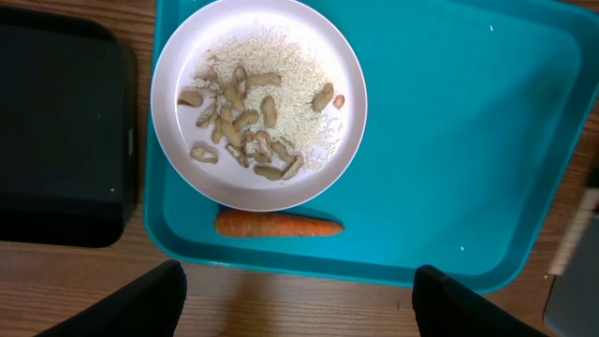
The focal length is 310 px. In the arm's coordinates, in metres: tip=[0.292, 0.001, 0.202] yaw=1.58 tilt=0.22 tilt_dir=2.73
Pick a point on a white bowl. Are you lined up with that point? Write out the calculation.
White bowl: pixel (231, 18)
Spot straight below the gripper: (280, 153)
Error right in the picture ≈ -0.040 m
Error up in the picture ≈ 0.114 m
Picture right, in the arm's axes = (cos(yaw), sin(yaw)) = (cos(1.58), sin(1.58)) = (-0.009, 1.000)
Picture up, in the arm's axes = (-sin(yaw), cos(yaw)) = (-1.000, -0.009)
Move = error right · picture right + error up · picture up = -0.040 · (-0.009, 1.000) + 0.114 · (-1.000, -0.009) = (-0.114, -0.041) m
New position = tip + move = (0.292, 0.001) + (-0.114, -0.041) = (0.178, -0.040) m
Length of the move = √((-0.114)² + (-0.041)²) = 0.121 m
Lined up (within 0.02 m)? 0.121 ≥ 0.02, so no
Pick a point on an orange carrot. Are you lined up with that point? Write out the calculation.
Orange carrot: pixel (238, 224)
Spot straight below the gripper: (280, 153)
Error right in the picture ≈ -0.041 m
Error up in the picture ≈ -0.066 m
Picture right, in the arm's axes = (cos(yaw), sin(yaw)) = (cos(1.58), sin(1.58)) = (-0.009, 1.000)
Picture up, in the arm's axes = (-sin(yaw), cos(yaw)) = (-1.000, -0.009)
Move = error right · picture right + error up · picture up = -0.041 · (-0.009, 1.000) + (-0.066) · (-1.000, -0.009) = (0.066, -0.040) m
New position = tip + move = (0.292, 0.001) + (0.066, -0.040) = (0.358, -0.039) m
Length of the move = √(0.066² + (-0.040)²) = 0.077 m
Lined up (within 0.02 m)? 0.077 ≥ 0.02, so no
